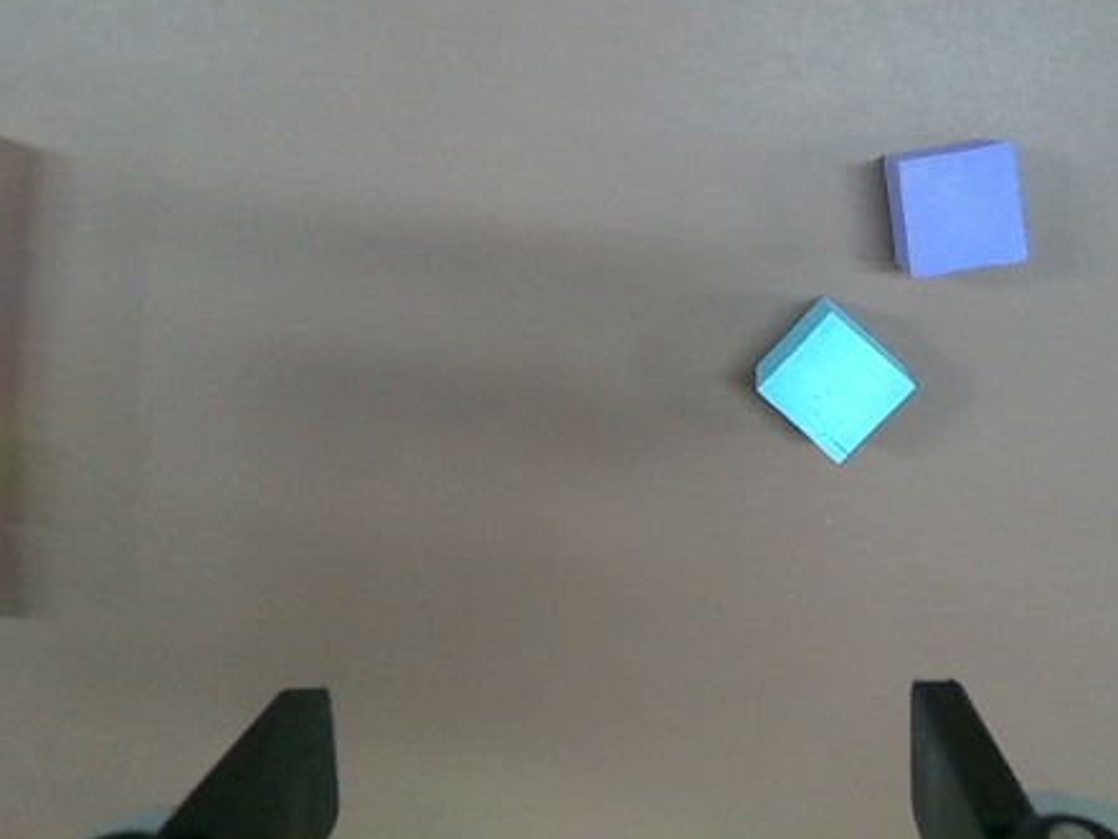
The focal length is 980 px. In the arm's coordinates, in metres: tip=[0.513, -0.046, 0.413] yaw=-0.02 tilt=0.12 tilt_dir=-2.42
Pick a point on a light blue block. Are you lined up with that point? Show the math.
Light blue block: at (827, 373)
Going straight down, the gripper lands at: (729, 300)
Gap right in the image ≈ 0.055 m
Gap up in the image ≈ -0.031 m
Image right, in the arm's axes = (cos(yaw), sin(yaw)) = (cos(-0.02), sin(-0.02)) = (1.000, -0.020)
Image up, in the arm's axes = (-sin(yaw), cos(yaw)) = (0.020, 1.000)
Move = gap right × image right + gap up × image up = 0.055 × (1.000, -0.020) + (-0.031) × (0.020, 1.000) = (0.054, -0.032) m
New position = tip + move = (0.513, -0.046) + (0.054, -0.032) = (0.567, -0.078) m
Distance to move = √(0.054² + (-0.032)²) = 0.063 m
Lined up (within 0.02 m)? 0.063 ≥ 0.02, so no
